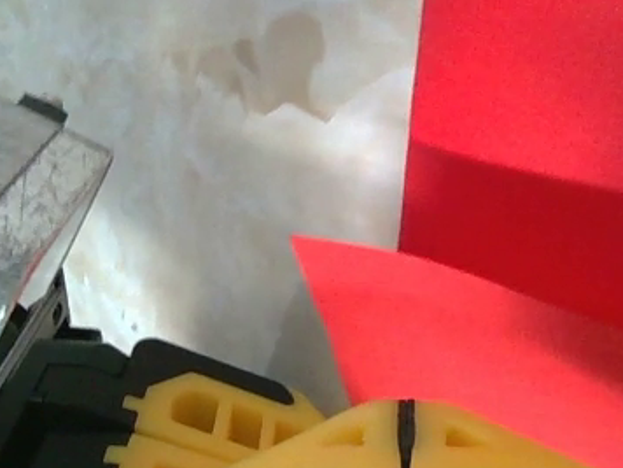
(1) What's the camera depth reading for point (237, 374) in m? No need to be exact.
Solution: Depth: 0.17 m.
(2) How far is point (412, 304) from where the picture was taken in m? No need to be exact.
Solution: Looks like 0.15 m.
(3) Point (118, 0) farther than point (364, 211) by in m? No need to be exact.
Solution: Just about 0.09 m.
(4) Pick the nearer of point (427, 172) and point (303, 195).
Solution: Point (427, 172).
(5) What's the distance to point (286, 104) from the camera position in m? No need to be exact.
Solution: The camera is 0.18 m from point (286, 104).
